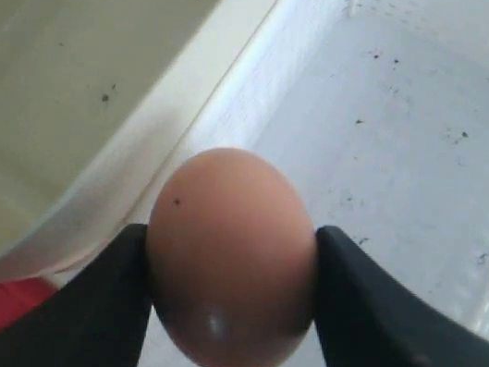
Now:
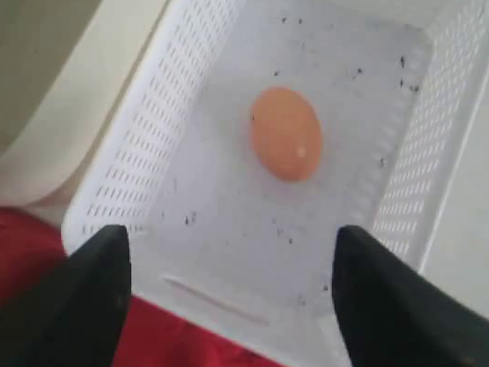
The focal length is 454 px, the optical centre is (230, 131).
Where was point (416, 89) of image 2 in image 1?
out of view
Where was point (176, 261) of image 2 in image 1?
hidden
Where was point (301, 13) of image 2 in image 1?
[399, 51]
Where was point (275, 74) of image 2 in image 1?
[358, 122]
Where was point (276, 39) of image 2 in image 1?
[364, 78]
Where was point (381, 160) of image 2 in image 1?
[482, 256]
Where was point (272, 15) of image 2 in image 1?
[362, 48]
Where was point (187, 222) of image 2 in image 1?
hidden
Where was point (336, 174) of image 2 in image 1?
[422, 263]
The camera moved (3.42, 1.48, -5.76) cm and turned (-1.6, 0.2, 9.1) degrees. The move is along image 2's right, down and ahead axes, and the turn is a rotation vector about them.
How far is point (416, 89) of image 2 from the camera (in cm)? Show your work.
In image 1: out of view, so can't triangulate
Estimated depth ≈ 28.2 cm
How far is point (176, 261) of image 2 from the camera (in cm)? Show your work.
In image 1: hidden, so can't triangulate
Estimated depth ≈ 27.4 cm
